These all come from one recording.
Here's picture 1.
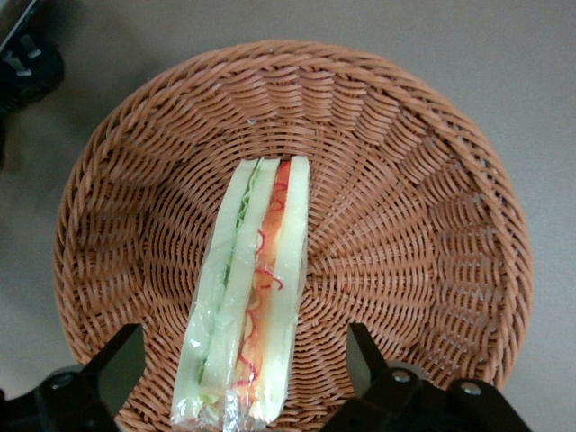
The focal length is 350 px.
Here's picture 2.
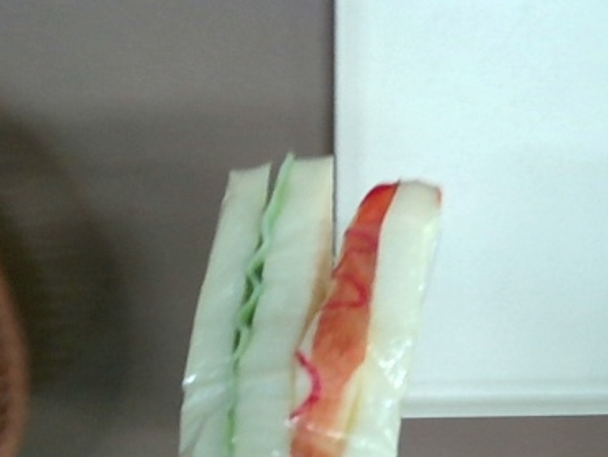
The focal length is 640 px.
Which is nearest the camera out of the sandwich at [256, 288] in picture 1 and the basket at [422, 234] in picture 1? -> That's the sandwich.
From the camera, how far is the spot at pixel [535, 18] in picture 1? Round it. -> The camera is 9 inches from the spot at pixel [535, 18] in picture 1.
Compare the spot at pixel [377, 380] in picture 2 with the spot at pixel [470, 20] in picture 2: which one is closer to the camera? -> The spot at pixel [377, 380] in picture 2 sits closer.
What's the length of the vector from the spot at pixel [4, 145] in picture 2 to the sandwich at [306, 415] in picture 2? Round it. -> Just about 11 inches.
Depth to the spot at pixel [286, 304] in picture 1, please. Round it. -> That's 7 inches.
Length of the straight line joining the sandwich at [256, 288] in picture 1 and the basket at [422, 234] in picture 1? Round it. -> Around 5 inches.
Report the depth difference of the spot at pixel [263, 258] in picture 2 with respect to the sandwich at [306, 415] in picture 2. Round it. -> The spot at pixel [263, 258] in picture 2 sits 1 inch further back.
